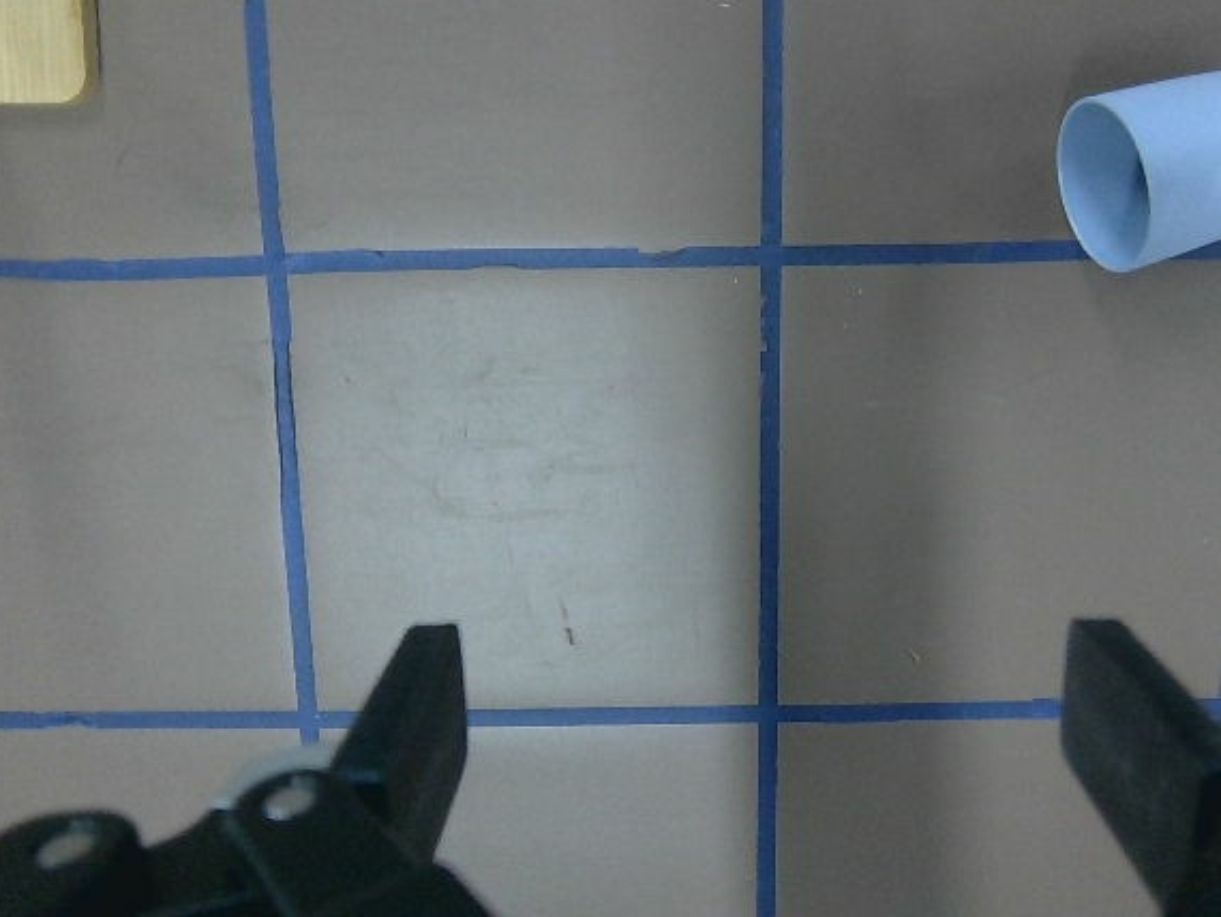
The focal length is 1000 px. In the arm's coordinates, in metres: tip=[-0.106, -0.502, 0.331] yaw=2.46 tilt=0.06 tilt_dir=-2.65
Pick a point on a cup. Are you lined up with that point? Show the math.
Cup: at (1174, 166)
Spot straight below the gripper: (713, 375)
Gap right in the image ≈ 0.185 m
Gap up in the image ≈ 0.092 m
Image right, in the arm's axes = (cos(yaw), sin(yaw)) = (cos(2.46), sin(2.46)) = (-0.777, 0.630)
Image up, in the arm's axes = (-sin(yaw), cos(yaw)) = (-0.630, -0.777)
Move = gap right × image right + gap up × image up = 0.185 × (-0.777, 0.630) + 0.092 × (-0.630, -0.777) = (-0.202, 0.045) m
New position = tip + move = (-0.106, -0.502) + (-0.202, 0.045) = (-0.308, -0.457) m
Distance to move = √((-0.202)² + 0.045²) = 0.207 m
Lined up (within 0.02 m)? 0.207 ≥ 0.02, so no
